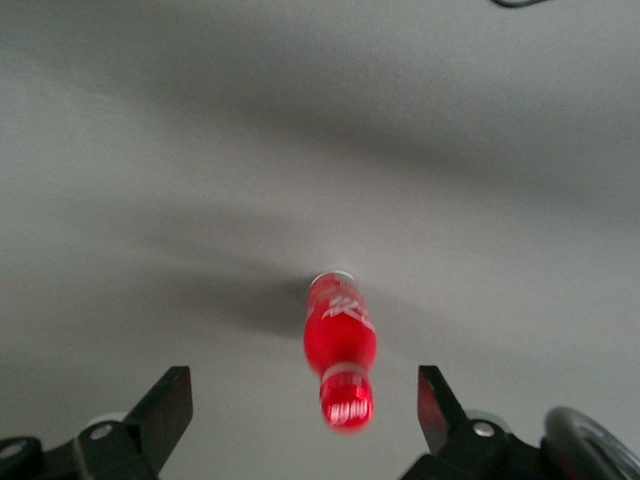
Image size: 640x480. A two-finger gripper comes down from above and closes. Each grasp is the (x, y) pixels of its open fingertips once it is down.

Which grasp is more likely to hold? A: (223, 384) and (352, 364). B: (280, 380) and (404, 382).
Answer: B

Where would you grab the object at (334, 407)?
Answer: [[299, 377], [383, 363]]

